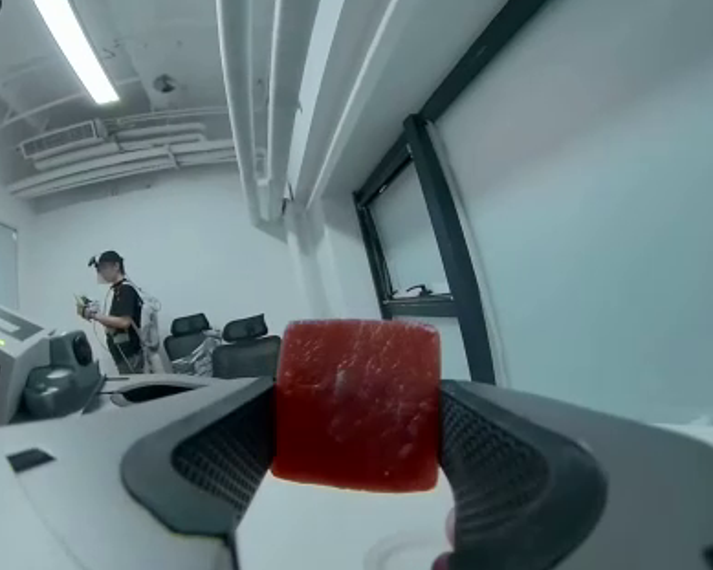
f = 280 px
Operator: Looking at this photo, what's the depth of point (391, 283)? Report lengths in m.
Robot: 1.966
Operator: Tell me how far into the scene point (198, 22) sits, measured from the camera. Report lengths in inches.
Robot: 53.4
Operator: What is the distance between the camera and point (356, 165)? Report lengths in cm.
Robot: 153.4
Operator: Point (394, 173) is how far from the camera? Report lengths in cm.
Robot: 141.6
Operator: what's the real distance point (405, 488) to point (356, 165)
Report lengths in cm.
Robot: 164.1
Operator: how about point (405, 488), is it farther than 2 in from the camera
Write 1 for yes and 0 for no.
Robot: 1
